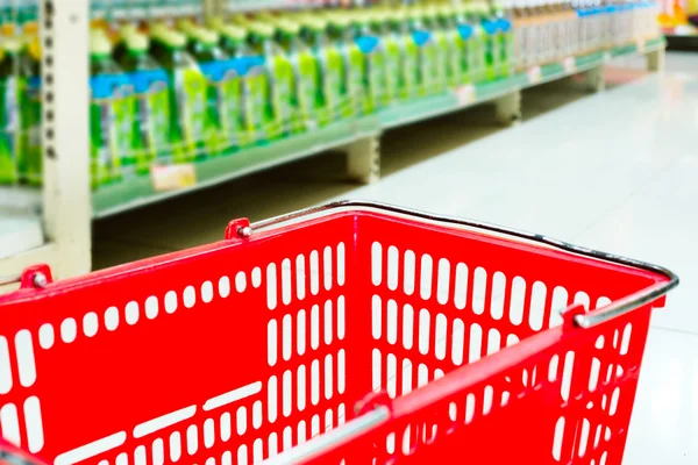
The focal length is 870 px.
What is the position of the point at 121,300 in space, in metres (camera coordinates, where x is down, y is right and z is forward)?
(0.08, -0.25, 0.98)

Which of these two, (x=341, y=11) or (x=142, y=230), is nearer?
(x=142, y=230)

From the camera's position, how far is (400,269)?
119 centimetres

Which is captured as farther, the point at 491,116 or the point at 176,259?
the point at 491,116

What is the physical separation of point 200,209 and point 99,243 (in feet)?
1.63

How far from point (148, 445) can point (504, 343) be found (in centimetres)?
45

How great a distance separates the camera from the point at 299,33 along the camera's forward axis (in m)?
2.89

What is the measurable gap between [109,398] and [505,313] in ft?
1.61

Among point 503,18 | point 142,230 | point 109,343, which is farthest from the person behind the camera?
point 503,18

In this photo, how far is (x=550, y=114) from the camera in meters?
5.01

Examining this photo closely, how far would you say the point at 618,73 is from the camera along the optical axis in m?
6.94

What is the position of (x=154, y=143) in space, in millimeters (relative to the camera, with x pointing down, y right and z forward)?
(-229, -501, 2242)

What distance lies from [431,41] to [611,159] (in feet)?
3.14

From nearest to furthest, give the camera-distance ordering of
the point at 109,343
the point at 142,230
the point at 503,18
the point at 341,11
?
the point at 109,343 < the point at 142,230 < the point at 341,11 < the point at 503,18

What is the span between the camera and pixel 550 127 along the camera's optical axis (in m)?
4.59

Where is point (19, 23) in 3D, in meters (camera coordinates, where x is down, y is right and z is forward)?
(-0.53, -0.84, 2.22)

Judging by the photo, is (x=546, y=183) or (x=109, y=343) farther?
(x=546, y=183)

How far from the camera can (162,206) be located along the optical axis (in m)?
3.02

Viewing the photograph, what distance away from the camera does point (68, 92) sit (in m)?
1.84

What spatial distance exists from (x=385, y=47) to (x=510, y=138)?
4.03ft

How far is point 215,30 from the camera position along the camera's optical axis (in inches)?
100

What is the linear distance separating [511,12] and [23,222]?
3141 millimetres

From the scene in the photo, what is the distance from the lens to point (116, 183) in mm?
2119
